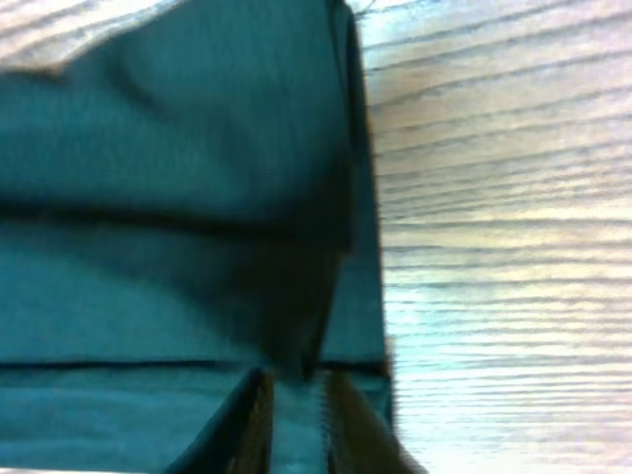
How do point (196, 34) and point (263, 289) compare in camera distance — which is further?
point (263, 289)

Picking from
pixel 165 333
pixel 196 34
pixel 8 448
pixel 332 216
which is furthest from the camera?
pixel 8 448

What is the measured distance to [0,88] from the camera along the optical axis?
16.5 centimetres

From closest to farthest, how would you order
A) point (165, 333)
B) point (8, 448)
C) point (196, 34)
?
point (196, 34)
point (165, 333)
point (8, 448)

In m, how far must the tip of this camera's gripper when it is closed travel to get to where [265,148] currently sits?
0.099

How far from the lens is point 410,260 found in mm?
182

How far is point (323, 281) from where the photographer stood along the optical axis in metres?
0.188

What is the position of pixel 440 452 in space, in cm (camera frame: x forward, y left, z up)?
(23.0, -6.6, -11.5)

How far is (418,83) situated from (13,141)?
0.166 m

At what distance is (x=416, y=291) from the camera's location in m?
0.188

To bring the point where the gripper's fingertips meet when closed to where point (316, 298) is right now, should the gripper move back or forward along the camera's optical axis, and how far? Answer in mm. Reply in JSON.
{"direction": "forward", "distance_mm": 98}

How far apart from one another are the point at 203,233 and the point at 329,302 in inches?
2.51

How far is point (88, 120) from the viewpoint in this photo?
166mm

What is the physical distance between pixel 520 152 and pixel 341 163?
6.5cm

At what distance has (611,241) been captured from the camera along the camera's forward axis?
170mm

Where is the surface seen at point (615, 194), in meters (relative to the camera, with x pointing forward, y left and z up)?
(0.162, -0.110, 0.016)

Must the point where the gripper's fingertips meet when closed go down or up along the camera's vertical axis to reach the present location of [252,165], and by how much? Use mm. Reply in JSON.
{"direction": "up", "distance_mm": 63}

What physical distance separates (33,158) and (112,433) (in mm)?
166

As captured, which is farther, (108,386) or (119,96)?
(108,386)

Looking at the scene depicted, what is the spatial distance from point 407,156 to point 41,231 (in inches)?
6.60

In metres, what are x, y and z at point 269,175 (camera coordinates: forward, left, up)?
(0.170, 0.019, 0.024)

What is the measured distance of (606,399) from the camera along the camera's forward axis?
0.667 ft

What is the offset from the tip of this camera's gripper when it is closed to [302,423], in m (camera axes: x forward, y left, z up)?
(0.128, 0.003, -0.063)

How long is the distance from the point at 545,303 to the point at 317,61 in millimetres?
136

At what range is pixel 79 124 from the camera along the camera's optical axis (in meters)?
0.167

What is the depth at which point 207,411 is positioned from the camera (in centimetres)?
22.6

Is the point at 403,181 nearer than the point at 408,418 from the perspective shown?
Yes
